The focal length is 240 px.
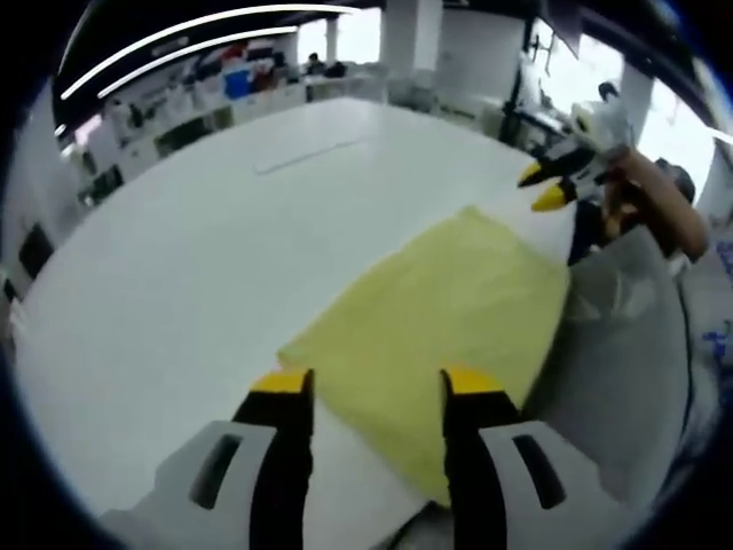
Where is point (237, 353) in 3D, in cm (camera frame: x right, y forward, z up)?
(-14.1, 21.1, -8.7)

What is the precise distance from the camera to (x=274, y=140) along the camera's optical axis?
1.967 ft

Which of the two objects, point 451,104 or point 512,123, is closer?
point 512,123

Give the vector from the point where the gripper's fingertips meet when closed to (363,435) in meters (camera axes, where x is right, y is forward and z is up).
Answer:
(-0.007, 0.045, -0.089)

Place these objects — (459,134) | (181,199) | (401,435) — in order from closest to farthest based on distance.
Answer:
(401,435)
(181,199)
(459,134)

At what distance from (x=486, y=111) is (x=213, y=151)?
2243mm

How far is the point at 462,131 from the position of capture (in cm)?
72.7

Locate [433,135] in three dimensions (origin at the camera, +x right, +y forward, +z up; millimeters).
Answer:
(179, 653, 408)

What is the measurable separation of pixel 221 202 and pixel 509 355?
51.4cm

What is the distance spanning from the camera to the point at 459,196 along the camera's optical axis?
1.364 feet

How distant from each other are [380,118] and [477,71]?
13.898 feet

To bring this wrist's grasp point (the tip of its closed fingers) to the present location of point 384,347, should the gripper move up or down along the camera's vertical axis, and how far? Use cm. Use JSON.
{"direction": "down", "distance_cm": 2.4}

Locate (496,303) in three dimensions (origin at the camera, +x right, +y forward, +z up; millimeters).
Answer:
(141, 257, -39)

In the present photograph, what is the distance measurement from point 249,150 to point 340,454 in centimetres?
70.6

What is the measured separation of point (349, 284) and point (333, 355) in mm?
88

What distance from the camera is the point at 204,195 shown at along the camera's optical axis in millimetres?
408

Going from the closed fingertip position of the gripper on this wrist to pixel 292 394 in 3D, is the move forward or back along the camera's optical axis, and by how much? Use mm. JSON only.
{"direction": "back", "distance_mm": 43}

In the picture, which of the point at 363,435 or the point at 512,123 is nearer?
the point at 363,435

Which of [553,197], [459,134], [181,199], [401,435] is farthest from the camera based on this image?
[459,134]

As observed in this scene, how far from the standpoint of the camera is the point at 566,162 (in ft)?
0.793

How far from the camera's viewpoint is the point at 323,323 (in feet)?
0.789

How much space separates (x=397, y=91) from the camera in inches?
110.58

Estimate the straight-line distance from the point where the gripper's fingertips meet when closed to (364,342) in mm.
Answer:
103

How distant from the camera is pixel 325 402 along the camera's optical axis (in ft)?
0.615

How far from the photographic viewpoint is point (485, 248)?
0.317 m

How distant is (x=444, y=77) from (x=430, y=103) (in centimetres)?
152.0

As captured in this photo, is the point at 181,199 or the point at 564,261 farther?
the point at 181,199
